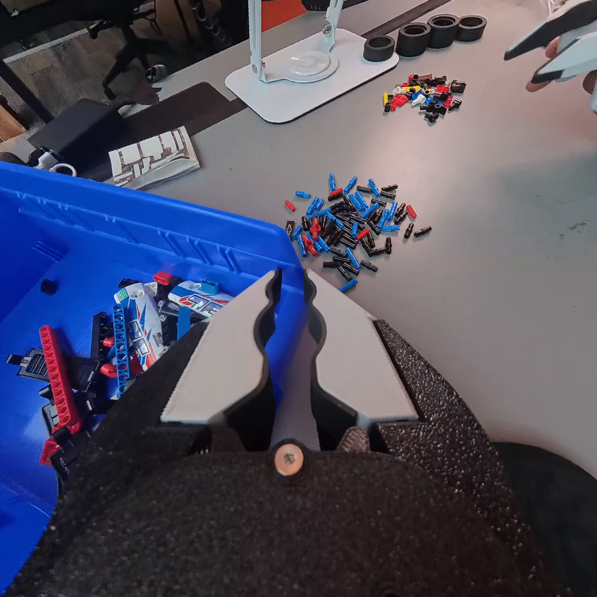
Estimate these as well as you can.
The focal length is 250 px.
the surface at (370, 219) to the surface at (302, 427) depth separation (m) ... 0.07
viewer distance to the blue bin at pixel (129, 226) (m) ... 0.18
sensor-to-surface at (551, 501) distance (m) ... 0.14
